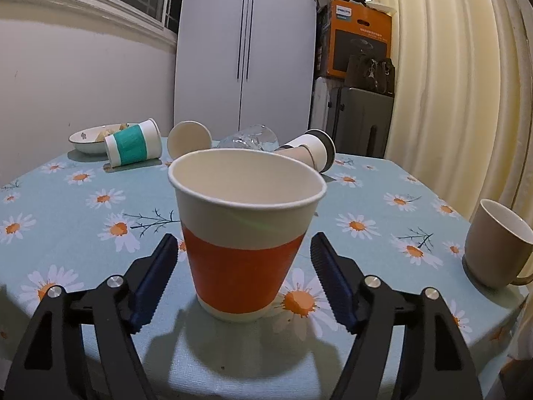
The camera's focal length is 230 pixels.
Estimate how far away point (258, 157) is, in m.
0.138
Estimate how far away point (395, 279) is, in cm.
15.0
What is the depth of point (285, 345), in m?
0.106
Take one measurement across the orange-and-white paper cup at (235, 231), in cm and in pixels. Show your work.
True size ≈ 6.1 cm
Edges: (185, 244), (314, 213)
Size in pixels = √((314 − 185)² + (244 − 213)²) = 133 px
